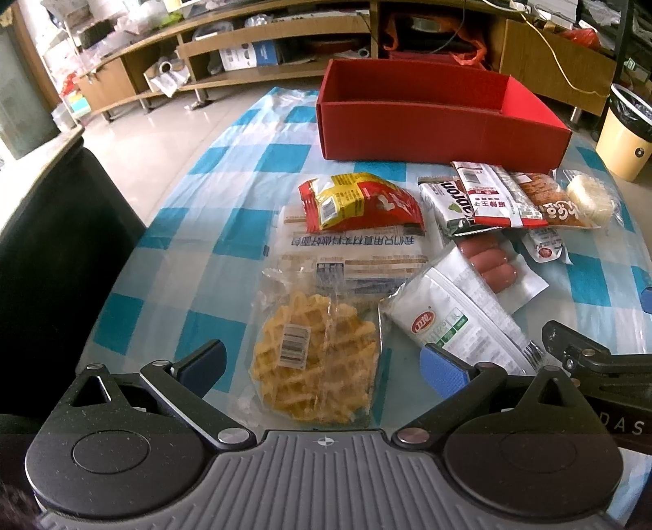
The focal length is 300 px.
What's the physical length of the red-yellow bag at (349, 201)? Round it.

approximately 9 cm

Report the depth value at the blue-and-white checked cloth at (184, 289). Round it.

approximately 23 cm

Determine whether the red box at (379, 109) or the red-yellow bag at (349, 201) is closer to the camera.

the red-yellow bag

